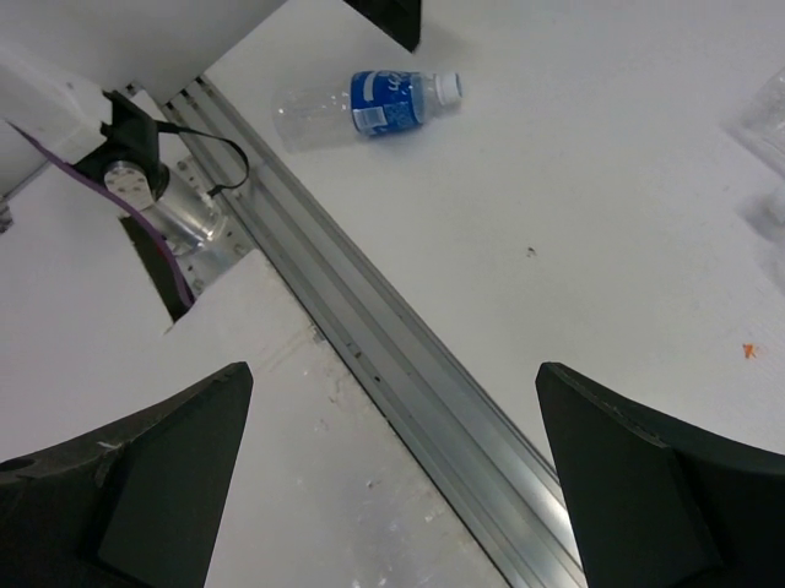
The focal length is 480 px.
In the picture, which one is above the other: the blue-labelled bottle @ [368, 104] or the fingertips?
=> The blue-labelled bottle @ [368, 104].
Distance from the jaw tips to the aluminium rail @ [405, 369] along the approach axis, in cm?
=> 15.8 cm.
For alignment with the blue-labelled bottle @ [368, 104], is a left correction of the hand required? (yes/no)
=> Yes.
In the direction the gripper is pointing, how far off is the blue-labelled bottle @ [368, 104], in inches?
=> 15.5 in.
